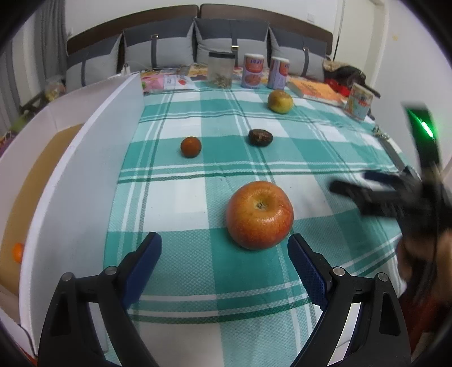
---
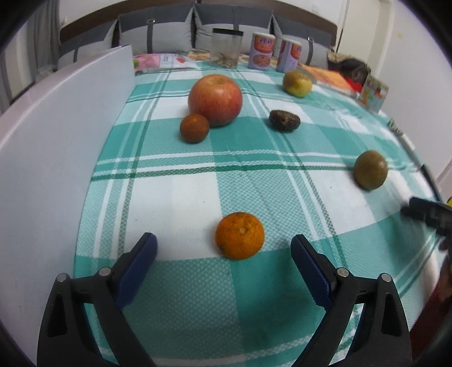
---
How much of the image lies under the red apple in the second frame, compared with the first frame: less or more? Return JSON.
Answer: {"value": "more"}
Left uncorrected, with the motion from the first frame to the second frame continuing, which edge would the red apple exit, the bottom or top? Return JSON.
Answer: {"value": "top"}
